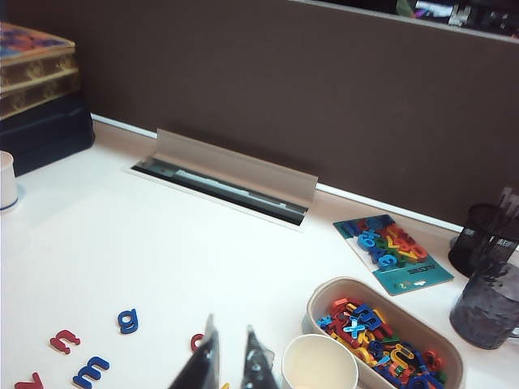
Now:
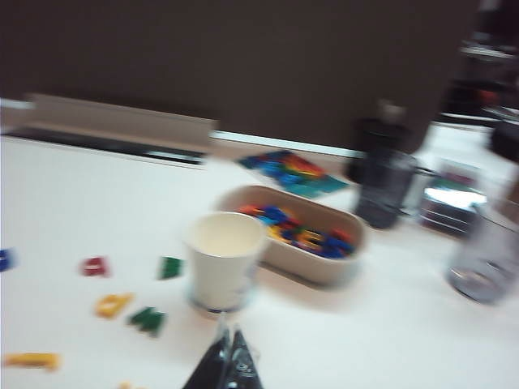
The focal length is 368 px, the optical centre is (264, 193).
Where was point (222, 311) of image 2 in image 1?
out of view
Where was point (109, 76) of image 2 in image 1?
[227, 121]
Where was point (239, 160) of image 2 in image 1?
[340, 225]
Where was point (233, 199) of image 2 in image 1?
[328, 293]
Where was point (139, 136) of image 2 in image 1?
[245, 180]
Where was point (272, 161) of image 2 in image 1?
[372, 233]
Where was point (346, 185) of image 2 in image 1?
[447, 275]
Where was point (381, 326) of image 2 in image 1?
out of view
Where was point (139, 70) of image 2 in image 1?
[254, 119]
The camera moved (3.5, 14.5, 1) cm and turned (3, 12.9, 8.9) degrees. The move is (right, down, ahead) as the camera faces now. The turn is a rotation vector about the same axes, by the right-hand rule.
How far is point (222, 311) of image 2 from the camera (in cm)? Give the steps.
In image 1: out of view, so can't triangulate
Depth by eye ≈ 35.0 cm
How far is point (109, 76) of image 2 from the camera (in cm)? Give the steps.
In image 1: (227, 121)
Lens distortion: small
With the camera's turn undone = (227, 121) rotated by (-3, -12.9, -8.9) degrees = (131, 151)
Parallax in y = 151 - 76 = 75 px
Pixels from centre = 151 - 193 = -42 px
Depth = (focal length · move down - pixels from centre · move ahead) / parallax = (368 · 14.5 - (-42) · 1) / 75 = (5336 - (-42)) / 75 = 5378 / 75 = 71.7 cm
